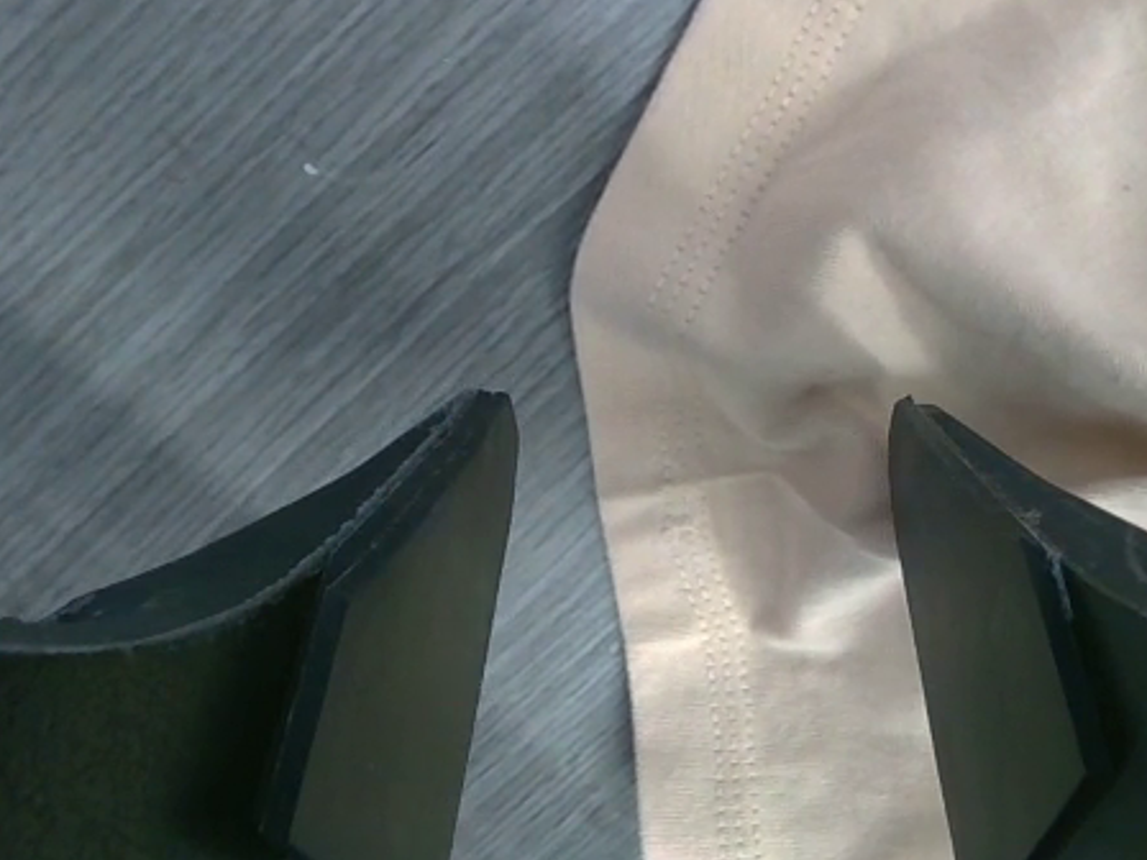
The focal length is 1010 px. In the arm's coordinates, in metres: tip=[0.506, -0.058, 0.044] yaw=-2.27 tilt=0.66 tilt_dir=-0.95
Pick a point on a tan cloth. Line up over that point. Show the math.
Tan cloth: at (1091, 119)
Going straight down, the gripper lands at: (673, 370)
Error right in the picture ~ 0.068 m
Error up in the picture ~ 0.042 m
Picture right, in the arm's axes = (cos(yaw), sin(yaw)) = (cos(-2.27), sin(-2.27)) = (-0.644, -0.765)
Picture up, in the arm's axes = (-sin(yaw), cos(yaw)) = (0.765, -0.644)
Move = error right * picture right + error up * picture up = 0.068 * (-0.644, -0.765) + 0.042 * (0.765, -0.644) = (-0.012, -0.079) m
Goal = tip + move = (0.506, -0.058) + (-0.012, -0.079) = (0.494, -0.137) m
Distance to move = sqrt((-0.012)**2 + (-0.079)**2) = 0.080 m
Lined up before moving (within 0.02 m)? 0.080 >= 0.02, so no
